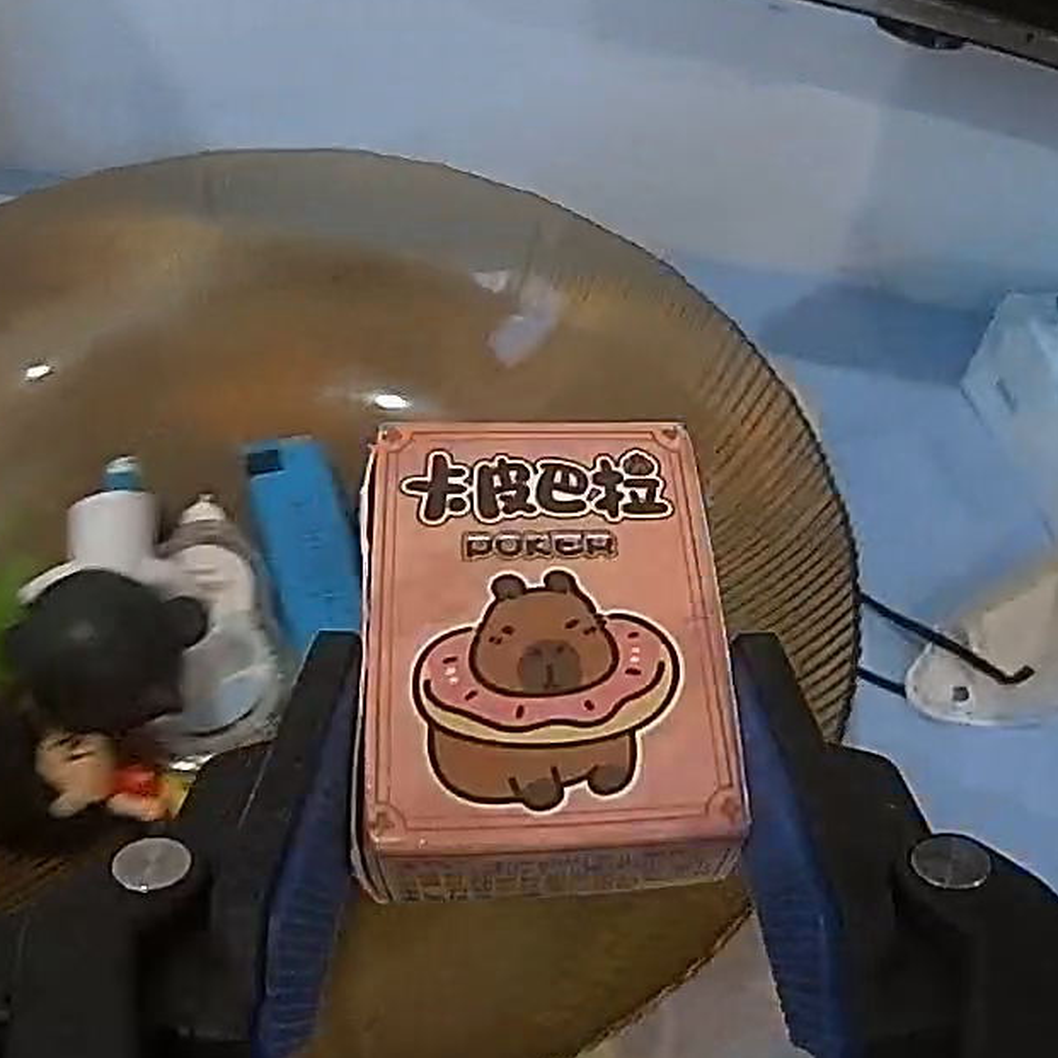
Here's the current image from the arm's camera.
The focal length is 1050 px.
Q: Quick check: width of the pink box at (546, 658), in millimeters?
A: around 40 mm
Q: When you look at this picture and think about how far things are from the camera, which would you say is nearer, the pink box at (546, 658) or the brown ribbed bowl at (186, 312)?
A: the pink box
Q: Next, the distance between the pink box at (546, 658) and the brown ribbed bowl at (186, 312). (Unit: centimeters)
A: around 23.4 cm
